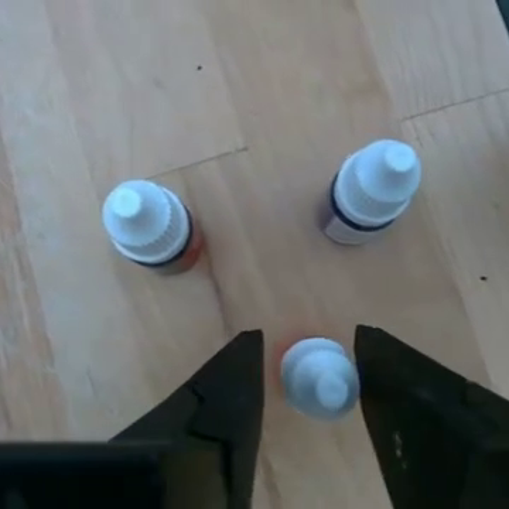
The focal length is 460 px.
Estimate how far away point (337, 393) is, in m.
0.087
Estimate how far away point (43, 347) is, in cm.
12.9
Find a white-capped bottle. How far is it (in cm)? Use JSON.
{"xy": [378, 177], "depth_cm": 9.3}
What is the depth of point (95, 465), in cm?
3.5
